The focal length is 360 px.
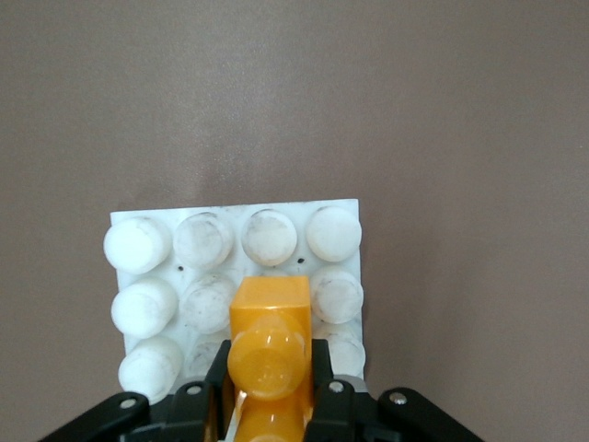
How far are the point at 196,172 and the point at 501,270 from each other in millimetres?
180

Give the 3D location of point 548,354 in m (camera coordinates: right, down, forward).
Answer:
(0.151, 0.078, 0.213)

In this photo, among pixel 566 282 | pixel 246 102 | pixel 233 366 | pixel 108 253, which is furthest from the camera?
pixel 566 282

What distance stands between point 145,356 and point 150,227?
6.3cm

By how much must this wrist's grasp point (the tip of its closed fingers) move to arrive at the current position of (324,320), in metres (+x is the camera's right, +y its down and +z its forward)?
(0.024, -0.014, 0.015)

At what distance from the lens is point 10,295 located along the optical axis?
0.186 m

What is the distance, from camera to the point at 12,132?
0.178 meters

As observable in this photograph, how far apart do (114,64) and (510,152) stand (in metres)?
0.217

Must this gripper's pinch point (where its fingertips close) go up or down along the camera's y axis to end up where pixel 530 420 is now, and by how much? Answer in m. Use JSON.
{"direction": "down", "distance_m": 0.057}

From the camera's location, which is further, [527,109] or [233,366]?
[527,109]

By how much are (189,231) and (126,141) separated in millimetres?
62

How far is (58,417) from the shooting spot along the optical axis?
0.635ft

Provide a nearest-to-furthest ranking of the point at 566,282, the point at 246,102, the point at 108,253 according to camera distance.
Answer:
the point at 108,253 → the point at 246,102 → the point at 566,282

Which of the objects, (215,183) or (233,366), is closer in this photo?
(233,366)

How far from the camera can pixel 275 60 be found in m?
0.184

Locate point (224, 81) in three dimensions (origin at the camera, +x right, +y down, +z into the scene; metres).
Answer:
(-0.038, -0.074, 0.183)

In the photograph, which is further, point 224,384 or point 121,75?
point 121,75

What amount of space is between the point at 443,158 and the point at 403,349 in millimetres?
110

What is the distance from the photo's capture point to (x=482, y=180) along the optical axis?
19.9cm

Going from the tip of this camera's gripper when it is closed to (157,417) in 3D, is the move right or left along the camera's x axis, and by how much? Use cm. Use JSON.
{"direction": "left", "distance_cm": 3.3}

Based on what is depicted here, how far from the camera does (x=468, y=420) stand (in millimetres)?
213

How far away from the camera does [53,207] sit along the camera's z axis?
0.183 m

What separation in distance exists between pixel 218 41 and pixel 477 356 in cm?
22.8

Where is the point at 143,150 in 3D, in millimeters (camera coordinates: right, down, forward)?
(-80, -38, 184)

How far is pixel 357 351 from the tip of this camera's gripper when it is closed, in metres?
0.043

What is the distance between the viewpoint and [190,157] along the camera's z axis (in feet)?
0.609

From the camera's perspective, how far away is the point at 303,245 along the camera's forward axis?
187 mm
